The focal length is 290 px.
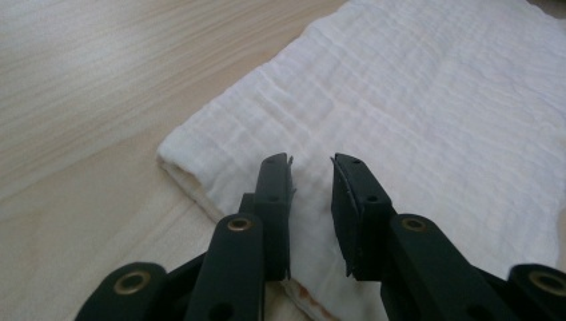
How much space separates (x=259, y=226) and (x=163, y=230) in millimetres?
53

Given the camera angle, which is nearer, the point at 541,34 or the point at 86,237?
the point at 86,237

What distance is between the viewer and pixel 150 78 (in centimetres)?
13.9

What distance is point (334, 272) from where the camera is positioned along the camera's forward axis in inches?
3.42

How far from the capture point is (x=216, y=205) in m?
0.11

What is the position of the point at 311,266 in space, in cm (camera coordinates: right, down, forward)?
(0.9, 3.2, 8.7)

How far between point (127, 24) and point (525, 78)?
0.25 m

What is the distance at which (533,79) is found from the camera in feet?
0.63

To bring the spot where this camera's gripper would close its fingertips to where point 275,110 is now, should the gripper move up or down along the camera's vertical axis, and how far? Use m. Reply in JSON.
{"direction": "up", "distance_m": 0.031}

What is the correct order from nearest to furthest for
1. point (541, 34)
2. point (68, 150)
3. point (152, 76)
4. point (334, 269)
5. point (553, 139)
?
point (334, 269), point (68, 150), point (152, 76), point (553, 139), point (541, 34)

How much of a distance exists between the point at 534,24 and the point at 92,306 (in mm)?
326

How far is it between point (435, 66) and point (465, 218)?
0.10 meters

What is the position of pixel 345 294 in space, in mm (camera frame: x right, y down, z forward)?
(18, 39, 84)

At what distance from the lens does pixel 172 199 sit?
0.11 metres

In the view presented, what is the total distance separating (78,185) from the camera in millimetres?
107

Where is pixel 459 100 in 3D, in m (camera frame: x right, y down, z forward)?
(0.102, -0.035, 0.167)

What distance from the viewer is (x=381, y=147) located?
0.14 m

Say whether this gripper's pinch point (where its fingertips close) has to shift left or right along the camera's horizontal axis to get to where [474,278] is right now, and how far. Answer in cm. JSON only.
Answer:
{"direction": "right", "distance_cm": 2.5}

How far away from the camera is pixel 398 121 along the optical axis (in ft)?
0.49

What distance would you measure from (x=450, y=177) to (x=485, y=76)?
9.1cm

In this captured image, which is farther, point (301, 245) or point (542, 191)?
point (542, 191)

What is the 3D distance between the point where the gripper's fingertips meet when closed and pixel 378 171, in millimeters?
33

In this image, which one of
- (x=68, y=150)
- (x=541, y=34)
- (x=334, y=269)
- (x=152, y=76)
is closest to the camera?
(x=334, y=269)

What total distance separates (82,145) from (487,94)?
21.6cm

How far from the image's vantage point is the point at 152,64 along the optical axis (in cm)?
14.4

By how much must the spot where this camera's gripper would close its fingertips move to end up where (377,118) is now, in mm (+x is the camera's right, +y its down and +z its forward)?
(38, -29, 34)

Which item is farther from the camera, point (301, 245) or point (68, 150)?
point (68, 150)
